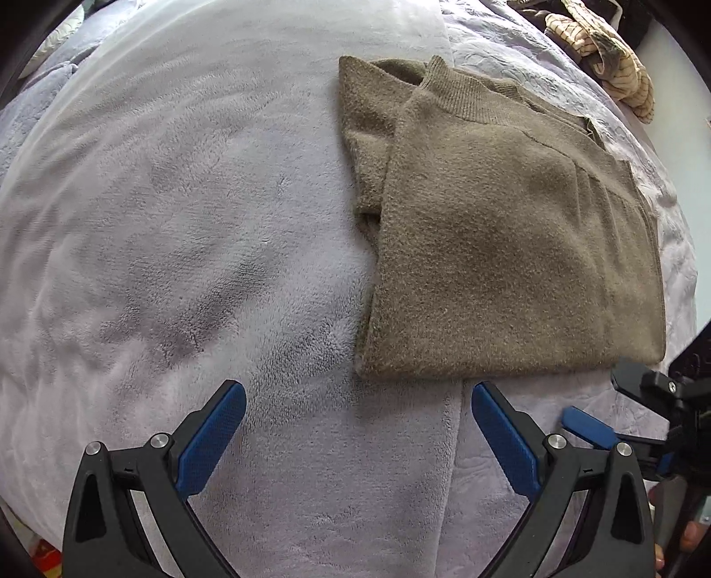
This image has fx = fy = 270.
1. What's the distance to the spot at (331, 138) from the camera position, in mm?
Roughly 159 millimeters.
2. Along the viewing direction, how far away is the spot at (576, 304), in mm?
Roughly 171 millimeters from the viewpoint.
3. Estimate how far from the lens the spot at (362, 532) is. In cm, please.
About 13.0 centimeters.
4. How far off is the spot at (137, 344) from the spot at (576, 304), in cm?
It's about 31.6 centimeters.
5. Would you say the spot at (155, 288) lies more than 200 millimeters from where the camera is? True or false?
false
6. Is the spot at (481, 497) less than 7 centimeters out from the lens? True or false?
false
